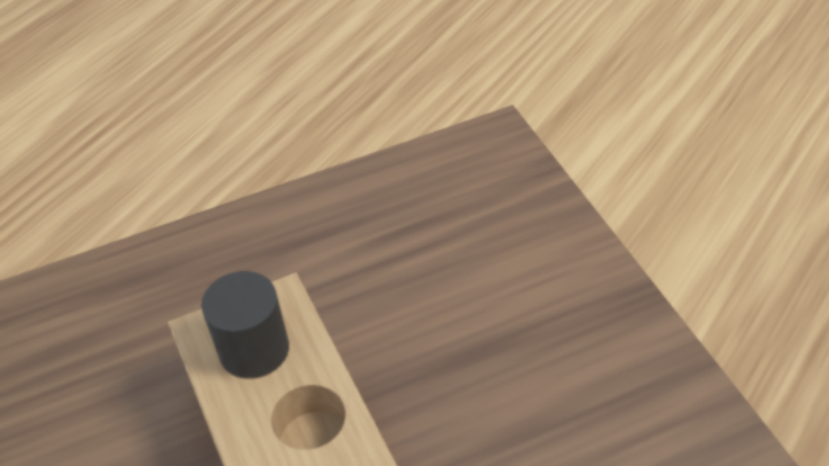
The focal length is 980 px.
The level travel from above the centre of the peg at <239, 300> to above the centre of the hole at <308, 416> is 1.1 in.
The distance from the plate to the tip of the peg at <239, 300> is 0.9 in.
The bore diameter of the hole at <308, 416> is 0.8 in.
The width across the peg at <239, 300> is 0.8 in.
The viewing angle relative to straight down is 42°.
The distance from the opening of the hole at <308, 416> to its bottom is 0.6 in.
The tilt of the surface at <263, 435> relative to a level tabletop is 0°.
